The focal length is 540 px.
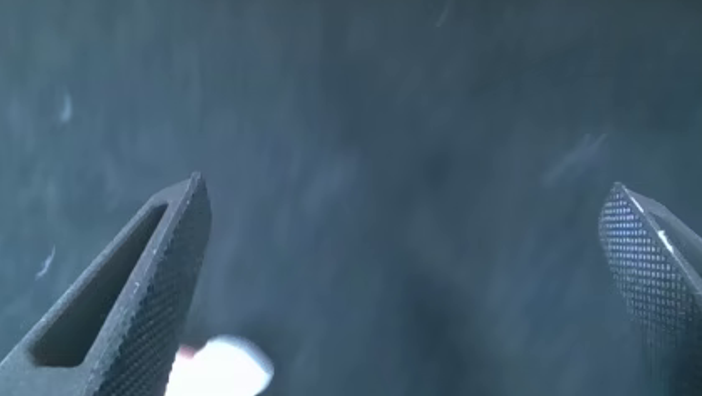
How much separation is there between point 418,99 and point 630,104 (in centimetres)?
8.0

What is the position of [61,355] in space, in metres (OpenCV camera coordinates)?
(-0.046, 0.025, 0.085)

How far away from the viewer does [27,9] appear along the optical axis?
244 millimetres

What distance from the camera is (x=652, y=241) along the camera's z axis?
110 millimetres

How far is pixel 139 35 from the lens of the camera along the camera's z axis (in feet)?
0.776

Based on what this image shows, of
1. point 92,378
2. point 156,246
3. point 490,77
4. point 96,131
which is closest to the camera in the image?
point 92,378

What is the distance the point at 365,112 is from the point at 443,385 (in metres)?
0.118

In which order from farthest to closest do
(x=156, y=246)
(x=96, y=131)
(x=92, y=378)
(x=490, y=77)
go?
(x=96, y=131)
(x=490, y=77)
(x=156, y=246)
(x=92, y=378)

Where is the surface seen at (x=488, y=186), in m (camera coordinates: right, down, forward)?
(0.055, -0.005, 0.215)

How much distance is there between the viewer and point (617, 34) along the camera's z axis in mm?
203

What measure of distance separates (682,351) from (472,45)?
148 mm

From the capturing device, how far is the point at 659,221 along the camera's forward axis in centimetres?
11.3

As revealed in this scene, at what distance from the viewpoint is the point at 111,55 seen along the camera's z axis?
0.785 ft

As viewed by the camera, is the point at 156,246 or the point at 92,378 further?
the point at 156,246

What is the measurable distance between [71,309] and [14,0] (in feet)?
0.695

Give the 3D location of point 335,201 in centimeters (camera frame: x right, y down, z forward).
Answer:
(-0.6, 0.2, 22.7)

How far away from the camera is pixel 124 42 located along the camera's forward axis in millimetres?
238

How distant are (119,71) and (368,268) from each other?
0.449 feet

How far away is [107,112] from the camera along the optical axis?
24.1 cm

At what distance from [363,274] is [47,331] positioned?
15.1 cm

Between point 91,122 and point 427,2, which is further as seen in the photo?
point 91,122

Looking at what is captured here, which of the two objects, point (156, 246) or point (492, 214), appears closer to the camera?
point (156, 246)

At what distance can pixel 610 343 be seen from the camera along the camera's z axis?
0.687 feet
